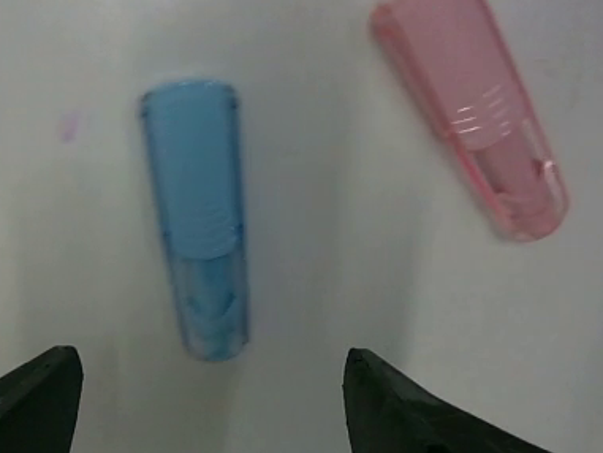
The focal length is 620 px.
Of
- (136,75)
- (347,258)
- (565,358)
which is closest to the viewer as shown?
(136,75)

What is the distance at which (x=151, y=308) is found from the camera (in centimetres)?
19.0

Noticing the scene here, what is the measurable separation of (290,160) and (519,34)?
0.234 ft

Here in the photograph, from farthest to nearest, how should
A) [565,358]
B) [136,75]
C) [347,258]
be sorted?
[565,358] → [347,258] → [136,75]

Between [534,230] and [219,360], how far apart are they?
10.3 centimetres

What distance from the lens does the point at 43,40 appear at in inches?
6.45

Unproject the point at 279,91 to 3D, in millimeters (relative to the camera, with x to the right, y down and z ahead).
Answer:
(-7, -37, 177)

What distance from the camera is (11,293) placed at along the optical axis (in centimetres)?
18.2

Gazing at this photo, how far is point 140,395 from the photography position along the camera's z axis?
0.20 m

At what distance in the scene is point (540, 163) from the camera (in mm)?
188

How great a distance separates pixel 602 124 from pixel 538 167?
0.03m

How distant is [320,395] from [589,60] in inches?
5.05

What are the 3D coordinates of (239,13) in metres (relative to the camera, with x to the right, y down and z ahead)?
(-0.017, -0.056, 0.170)

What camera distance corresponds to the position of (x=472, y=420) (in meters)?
0.10

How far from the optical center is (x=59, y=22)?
0.535 ft

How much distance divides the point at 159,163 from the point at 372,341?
91 mm

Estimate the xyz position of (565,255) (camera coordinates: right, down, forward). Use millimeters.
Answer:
(83, 10, 207)

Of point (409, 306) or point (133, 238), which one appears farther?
point (409, 306)

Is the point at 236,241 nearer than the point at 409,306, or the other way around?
the point at 236,241

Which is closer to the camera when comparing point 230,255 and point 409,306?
point 230,255

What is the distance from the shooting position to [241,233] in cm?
17.9

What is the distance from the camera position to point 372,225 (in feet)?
0.64

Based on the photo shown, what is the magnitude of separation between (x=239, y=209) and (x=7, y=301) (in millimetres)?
78
